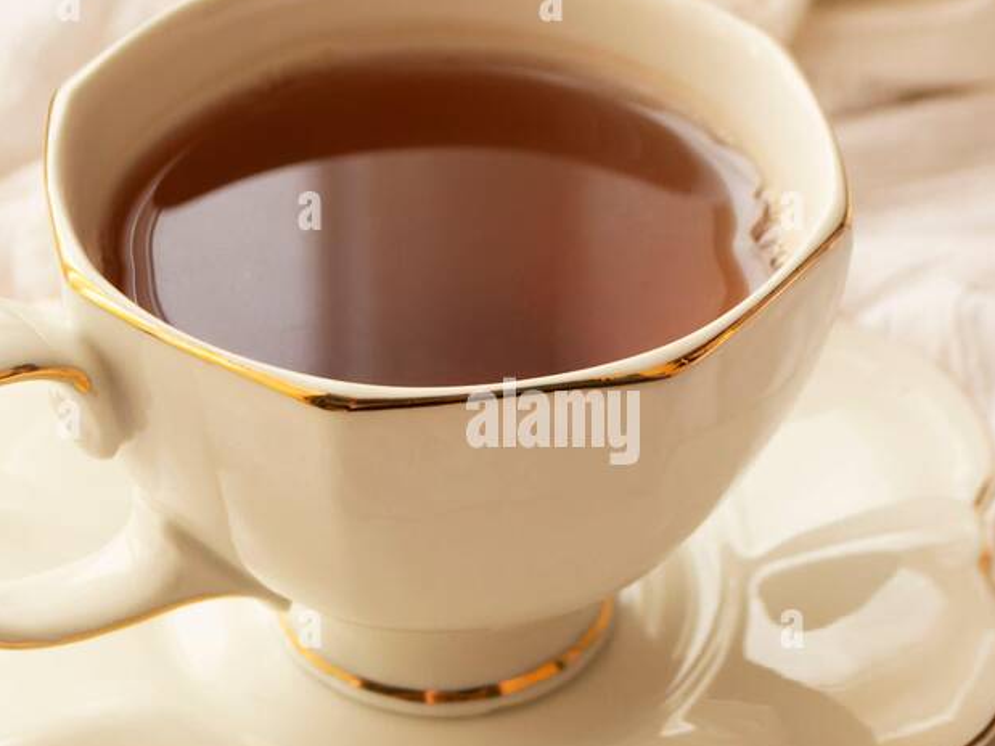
Prompt: What's the depth of pixel column 973, row 592 in this frame?
Response: 0.403m

Prompt: quick q: the cup rim at column 450, row 394 farther from cam than the brown tea at column 436, row 224?
Response: No

Prompt: Checking: how far is the cream ceramic cup at column 341, row 454 from my camera right now?
Response: 0.341m

Prompt: How far off is the cup foot at column 447, row 661 from whoever took this picture?
Response: 0.384m

Prompt: what depth is pixel column 319, row 103 at
Response: 0.405m

Prompt: Now find how far the brown tea at column 436, row 224 is from the cup foot at column 447, row 661.
Response: 0.055m

Prompt: How far back from the lens is pixel column 468, row 250?
Response: 0.390m

Prompt: Depth estimate for pixel column 563, row 303, please.
Response: 0.385m

